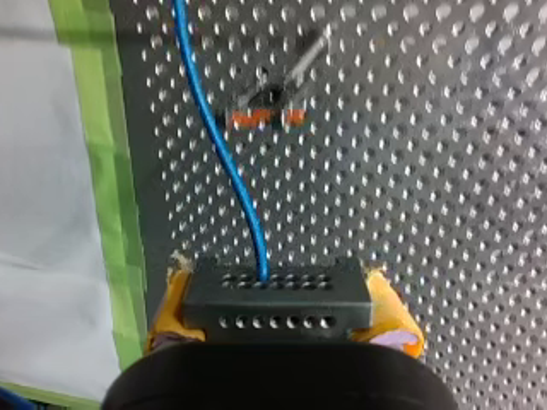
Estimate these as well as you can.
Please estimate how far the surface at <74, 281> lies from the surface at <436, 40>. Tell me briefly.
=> Roughly 16.2 inches in a straight line.
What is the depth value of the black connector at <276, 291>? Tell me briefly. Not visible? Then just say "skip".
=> 4.8 inches, roughly.
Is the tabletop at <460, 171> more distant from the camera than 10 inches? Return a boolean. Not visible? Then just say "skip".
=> true
